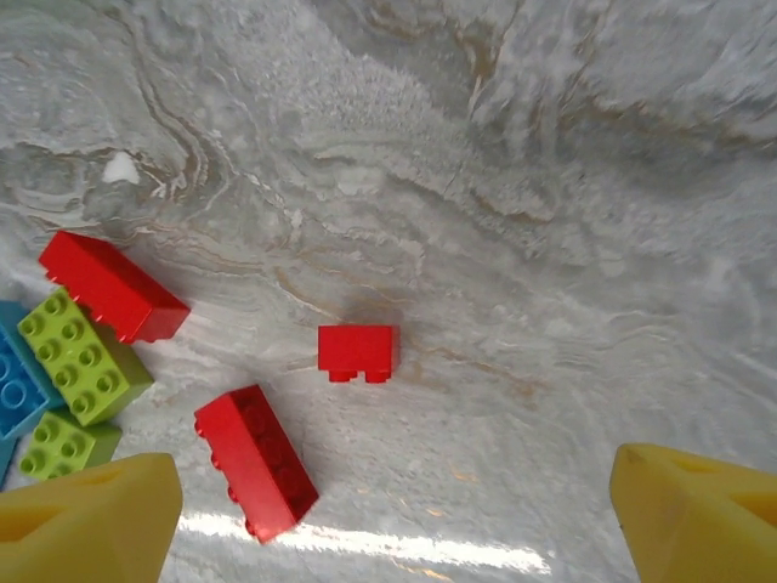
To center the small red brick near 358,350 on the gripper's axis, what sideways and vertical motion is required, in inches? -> Left 0.5 in, down 1.4 in.
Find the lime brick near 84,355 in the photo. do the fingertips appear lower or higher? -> Lower.
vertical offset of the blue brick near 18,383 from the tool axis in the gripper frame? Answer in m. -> Down 0.066 m.
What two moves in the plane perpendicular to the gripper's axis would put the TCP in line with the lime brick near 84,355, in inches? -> Left 5.9 in, down 2.1 in.
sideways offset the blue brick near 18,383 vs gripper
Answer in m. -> Left 0.182 m.
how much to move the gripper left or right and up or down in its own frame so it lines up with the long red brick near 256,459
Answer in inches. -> Left 2.3 in, down 3.1 in.
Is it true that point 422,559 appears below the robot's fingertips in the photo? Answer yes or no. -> Yes.
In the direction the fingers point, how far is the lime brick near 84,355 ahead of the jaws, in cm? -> 12.4 cm.
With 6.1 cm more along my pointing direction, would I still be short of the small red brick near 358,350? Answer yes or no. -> Yes.
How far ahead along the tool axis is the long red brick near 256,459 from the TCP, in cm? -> 8.2 cm.
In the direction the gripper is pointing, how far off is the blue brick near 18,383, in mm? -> 120 mm.
